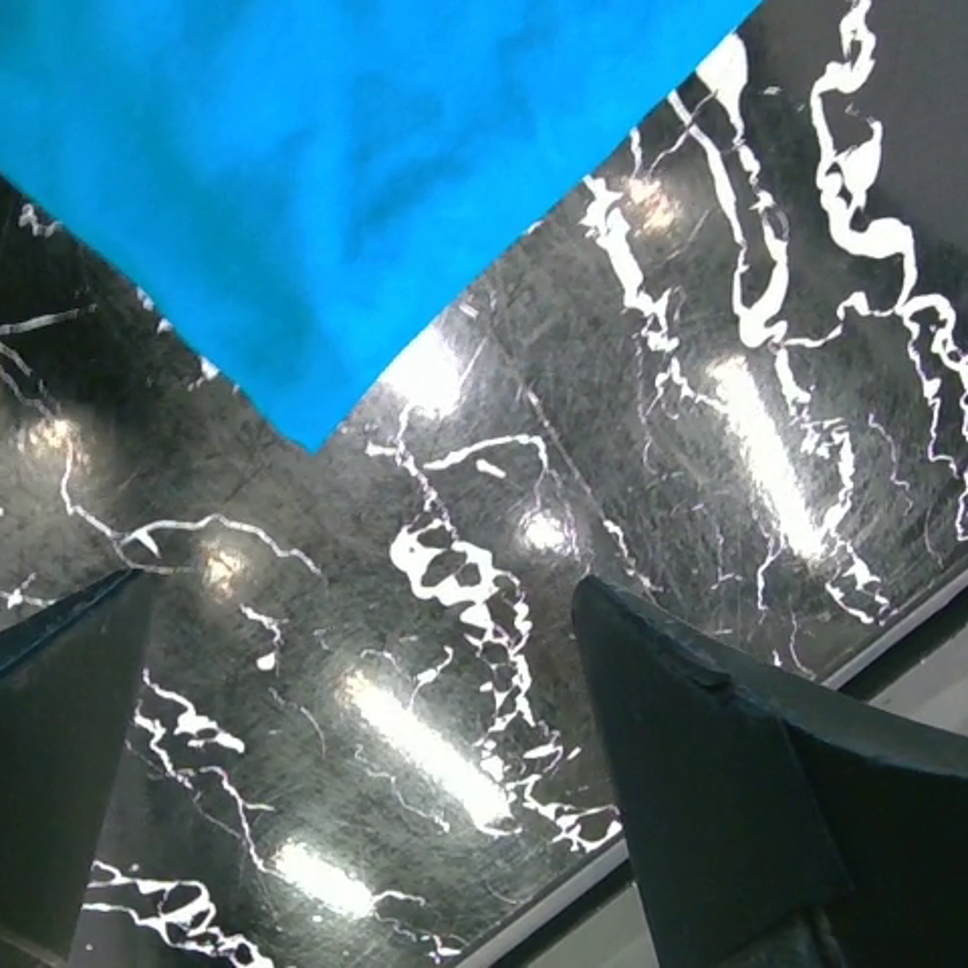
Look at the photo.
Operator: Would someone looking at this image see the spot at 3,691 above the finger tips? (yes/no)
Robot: no
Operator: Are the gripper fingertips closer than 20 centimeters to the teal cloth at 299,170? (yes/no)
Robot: yes
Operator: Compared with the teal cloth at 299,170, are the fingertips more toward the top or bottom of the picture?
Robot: bottom
